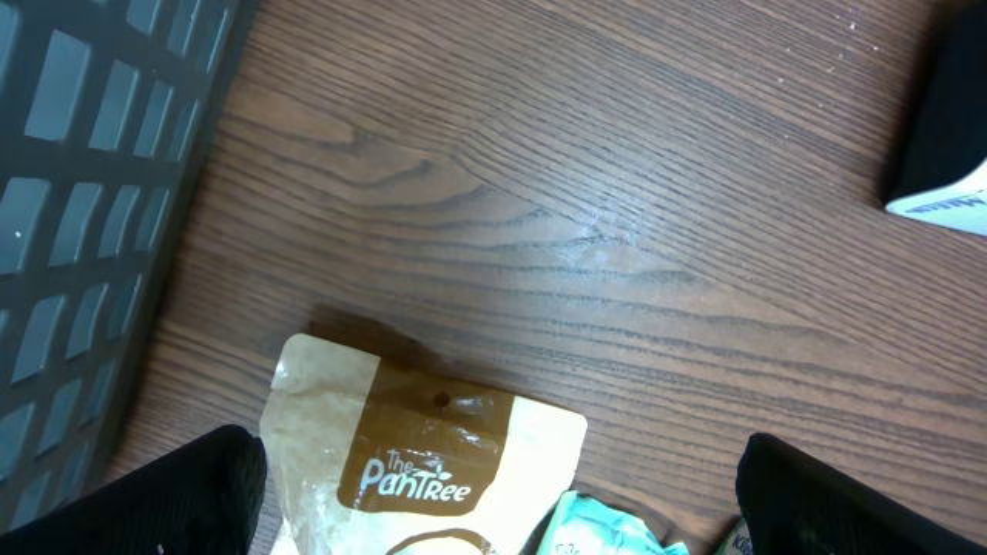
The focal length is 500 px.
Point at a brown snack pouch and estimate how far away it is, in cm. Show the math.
Pixel: (423, 460)
Edge pixels: (261, 432), (545, 514)
Span in the image = sqrt((545 - 261)^2 + (514 - 432)^2) = 296 px
Physical span ≈ 14.3 cm
Depth = focal length * physical span / span in the image = 500 * 14.3 / 296 = 24.2 cm
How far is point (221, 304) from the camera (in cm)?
24.7
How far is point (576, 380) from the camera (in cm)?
26.2
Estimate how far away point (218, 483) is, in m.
0.08
